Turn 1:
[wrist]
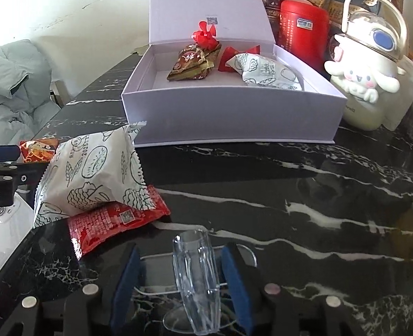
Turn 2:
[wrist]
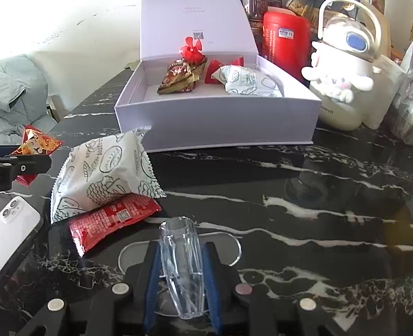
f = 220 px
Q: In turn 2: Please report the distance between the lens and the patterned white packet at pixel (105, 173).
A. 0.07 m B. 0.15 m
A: B
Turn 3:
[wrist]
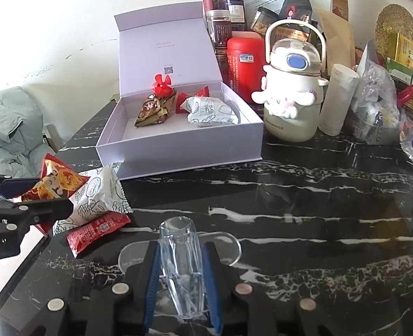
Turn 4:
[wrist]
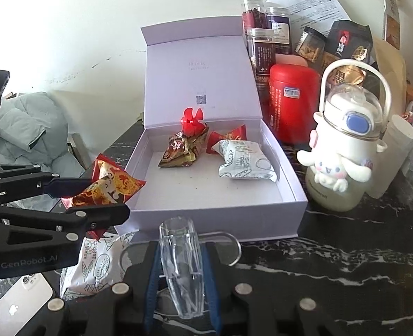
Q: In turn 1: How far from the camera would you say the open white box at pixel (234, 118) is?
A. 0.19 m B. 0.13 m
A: A
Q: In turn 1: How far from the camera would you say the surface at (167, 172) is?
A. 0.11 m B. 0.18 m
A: B
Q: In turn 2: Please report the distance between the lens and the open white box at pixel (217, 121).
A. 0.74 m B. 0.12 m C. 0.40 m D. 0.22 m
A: D
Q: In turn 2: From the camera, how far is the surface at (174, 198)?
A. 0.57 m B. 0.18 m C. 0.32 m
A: B
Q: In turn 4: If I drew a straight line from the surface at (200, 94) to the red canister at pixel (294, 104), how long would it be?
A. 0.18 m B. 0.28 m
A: A
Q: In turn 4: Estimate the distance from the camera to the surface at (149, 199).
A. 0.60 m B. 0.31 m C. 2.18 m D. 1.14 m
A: B
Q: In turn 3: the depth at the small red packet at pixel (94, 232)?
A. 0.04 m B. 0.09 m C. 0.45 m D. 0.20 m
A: D
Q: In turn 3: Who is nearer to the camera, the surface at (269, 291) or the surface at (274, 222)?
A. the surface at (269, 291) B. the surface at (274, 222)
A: A
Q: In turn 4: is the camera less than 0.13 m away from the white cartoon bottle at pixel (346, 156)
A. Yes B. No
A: B
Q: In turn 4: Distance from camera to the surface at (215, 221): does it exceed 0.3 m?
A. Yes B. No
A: B
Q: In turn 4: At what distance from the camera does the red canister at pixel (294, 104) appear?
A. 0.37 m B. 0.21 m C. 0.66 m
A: A
